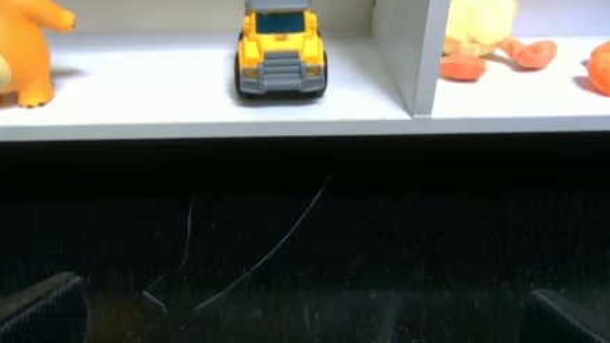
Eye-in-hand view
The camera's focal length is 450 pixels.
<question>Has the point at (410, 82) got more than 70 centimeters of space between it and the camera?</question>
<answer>No.</answer>
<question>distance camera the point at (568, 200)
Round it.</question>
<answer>I'd say 38 centimeters.</answer>
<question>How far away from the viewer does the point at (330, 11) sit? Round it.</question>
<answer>44 centimeters.</answer>
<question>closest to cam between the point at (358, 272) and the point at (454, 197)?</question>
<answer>The point at (358, 272), I think.</answer>
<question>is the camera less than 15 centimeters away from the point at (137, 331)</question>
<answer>No.</answer>
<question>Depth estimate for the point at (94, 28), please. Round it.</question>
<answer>Roughly 44 centimeters.</answer>
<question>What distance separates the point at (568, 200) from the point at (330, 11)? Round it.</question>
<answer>27 centimeters</answer>
